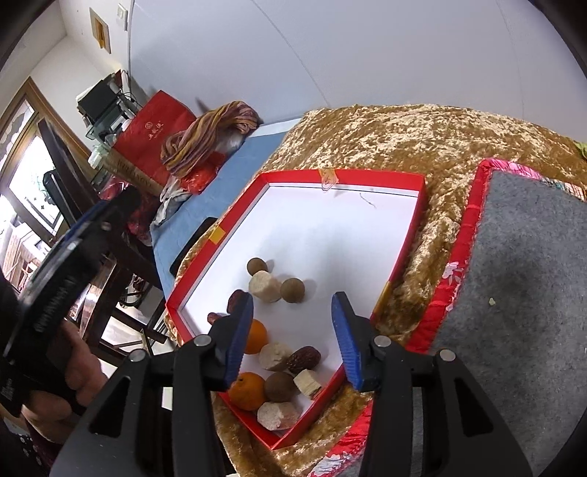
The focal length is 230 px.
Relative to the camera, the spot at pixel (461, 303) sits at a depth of 120 mm.
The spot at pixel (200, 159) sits 580 mm from the camera.
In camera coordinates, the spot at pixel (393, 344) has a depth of 73 mm.
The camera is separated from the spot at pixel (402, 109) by 282 mm.
